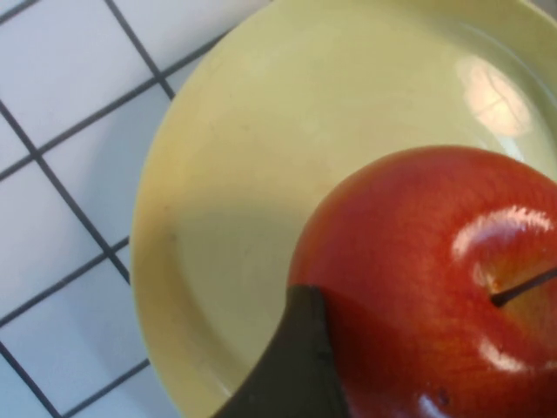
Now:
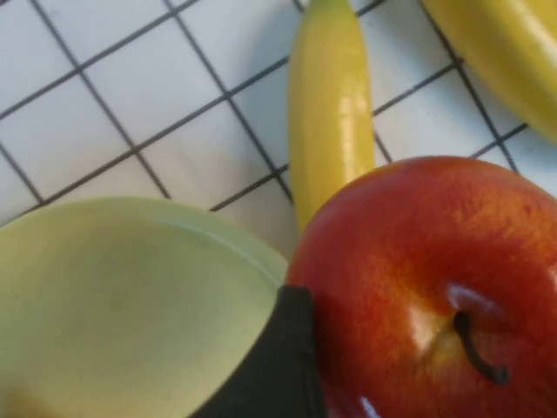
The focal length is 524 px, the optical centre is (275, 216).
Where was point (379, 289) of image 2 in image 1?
moved
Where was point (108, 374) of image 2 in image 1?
hidden
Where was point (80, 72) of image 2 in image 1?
out of view
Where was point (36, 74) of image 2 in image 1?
out of view
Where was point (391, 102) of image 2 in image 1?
out of view
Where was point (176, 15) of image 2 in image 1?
out of view
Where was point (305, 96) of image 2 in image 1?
out of view
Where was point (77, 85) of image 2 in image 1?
out of view
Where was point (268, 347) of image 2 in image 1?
on the gripper
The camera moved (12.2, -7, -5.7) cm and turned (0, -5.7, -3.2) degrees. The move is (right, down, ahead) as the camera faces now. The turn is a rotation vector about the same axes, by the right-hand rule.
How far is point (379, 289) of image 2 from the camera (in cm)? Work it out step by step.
In image 1: it moved, so can't triangulate
Depth ≈ 9.9 cm
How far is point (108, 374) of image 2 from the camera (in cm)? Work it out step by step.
In image 1: hidden, so can't triangulate
Depth ≈ 26.2 cm
